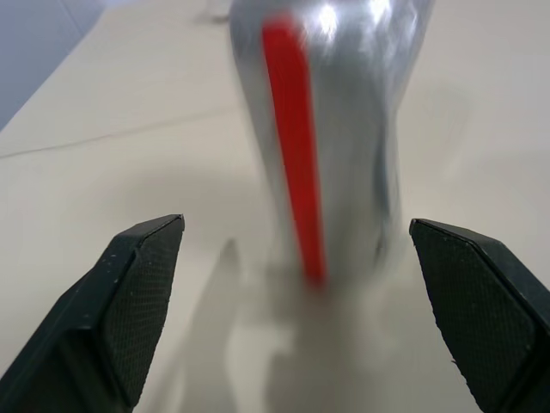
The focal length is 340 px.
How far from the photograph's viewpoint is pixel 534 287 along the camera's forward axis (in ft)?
0.202

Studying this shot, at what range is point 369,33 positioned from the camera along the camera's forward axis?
0.223 ft

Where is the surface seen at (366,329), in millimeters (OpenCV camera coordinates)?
(33, 44, 124)

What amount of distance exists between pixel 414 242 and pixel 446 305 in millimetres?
23

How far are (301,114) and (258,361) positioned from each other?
0.303ft

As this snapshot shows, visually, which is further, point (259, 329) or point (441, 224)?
point (259, 329)

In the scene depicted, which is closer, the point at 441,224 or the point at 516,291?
the point at 516,291

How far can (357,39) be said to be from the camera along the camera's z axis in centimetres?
6.8

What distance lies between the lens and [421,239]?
9.7cm

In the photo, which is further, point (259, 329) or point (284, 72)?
point (259, 329)

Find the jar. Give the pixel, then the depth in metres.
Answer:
(331,129), 0.086 metres

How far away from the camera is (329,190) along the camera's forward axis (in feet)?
0.333

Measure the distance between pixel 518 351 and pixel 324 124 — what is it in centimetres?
6.1

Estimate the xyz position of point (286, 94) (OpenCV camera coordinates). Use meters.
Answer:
(0.003, -0.027, 0.080)

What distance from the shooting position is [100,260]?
6.9 cm

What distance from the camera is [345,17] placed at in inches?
2.63

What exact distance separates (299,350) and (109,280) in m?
0.084

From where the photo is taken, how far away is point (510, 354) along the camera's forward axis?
0.061 m
